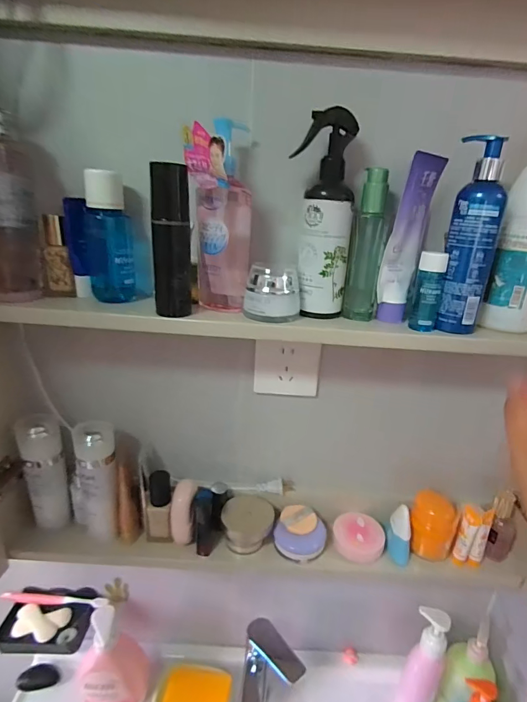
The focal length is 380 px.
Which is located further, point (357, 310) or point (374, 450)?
point (374, 450)

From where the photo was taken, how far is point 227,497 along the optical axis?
554mm

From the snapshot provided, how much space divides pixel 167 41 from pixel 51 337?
372 millimetres

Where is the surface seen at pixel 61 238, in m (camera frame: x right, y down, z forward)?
(-0.224, -0.125, 0.443)

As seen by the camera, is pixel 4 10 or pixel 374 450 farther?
pixel 374 450

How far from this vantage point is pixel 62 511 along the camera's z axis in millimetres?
555

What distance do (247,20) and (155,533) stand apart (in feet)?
2.49

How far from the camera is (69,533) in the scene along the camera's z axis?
54.3 centimetres

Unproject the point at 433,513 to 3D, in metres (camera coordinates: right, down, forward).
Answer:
(0.238, 0.227, 0.515)

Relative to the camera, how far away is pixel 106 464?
49.9 centimetres

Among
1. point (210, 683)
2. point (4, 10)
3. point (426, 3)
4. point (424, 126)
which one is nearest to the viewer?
point (4, 10)

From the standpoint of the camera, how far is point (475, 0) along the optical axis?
57.3cm

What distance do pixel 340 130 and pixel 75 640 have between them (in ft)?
2.77

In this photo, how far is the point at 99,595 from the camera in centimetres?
68.8

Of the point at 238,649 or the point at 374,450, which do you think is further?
the point at 238,649

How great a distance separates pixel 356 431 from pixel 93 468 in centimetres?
38.0

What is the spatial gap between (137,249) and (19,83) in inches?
7.64

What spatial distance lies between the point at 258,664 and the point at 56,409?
506mm

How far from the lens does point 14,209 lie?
0.41m

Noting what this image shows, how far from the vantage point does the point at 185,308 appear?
0.42 metres

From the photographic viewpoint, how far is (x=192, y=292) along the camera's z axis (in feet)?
1.48

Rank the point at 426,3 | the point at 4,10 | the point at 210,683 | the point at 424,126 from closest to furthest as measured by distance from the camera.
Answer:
the point at 4,10 < the point at 424,126 < the point at 426,3 < the point at 210,683

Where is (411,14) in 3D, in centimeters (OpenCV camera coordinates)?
(23.7, -53.4, 60.2)
